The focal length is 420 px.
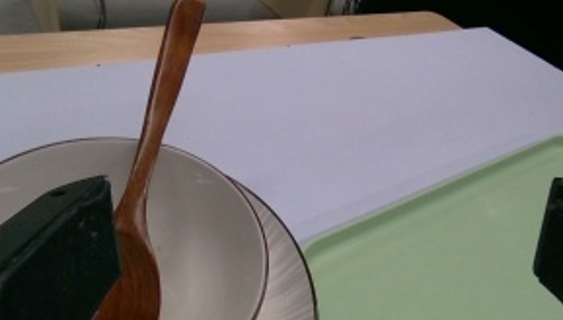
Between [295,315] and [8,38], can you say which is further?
[8,38]

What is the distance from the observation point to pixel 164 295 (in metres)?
0.197

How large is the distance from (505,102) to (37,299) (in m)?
0.524

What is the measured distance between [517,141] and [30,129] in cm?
42.7

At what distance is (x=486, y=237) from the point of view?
298 mm

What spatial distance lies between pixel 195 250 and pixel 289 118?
18.8cm

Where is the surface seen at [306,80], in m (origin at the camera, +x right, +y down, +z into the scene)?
(0.025, -0.077, 0.416)

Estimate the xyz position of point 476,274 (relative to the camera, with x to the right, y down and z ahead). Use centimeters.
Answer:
(12.7, 7.4, 27.0)

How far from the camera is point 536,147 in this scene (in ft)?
1.305

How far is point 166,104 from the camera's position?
190 mm

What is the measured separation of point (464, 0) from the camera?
124.6 cm

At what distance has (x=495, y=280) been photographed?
10.61 inches

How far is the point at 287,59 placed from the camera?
17.34 inches

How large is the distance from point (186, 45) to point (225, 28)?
1.064 feet

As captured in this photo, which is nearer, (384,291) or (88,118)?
(384,291)

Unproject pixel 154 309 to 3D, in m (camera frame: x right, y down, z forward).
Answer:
(-0.051, 0.060, 0.165)

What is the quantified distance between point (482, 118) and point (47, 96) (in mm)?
404

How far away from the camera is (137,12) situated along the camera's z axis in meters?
1.911

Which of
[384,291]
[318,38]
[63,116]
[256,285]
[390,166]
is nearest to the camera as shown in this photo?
[256,285]

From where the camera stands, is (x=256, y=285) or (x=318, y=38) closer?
(x=256, y=285)

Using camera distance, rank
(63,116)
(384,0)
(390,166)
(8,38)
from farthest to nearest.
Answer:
(384,0), (8,38), (390,166), (63,116)

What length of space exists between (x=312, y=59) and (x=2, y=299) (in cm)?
42.5

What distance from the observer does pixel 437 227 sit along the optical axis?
0.963ft
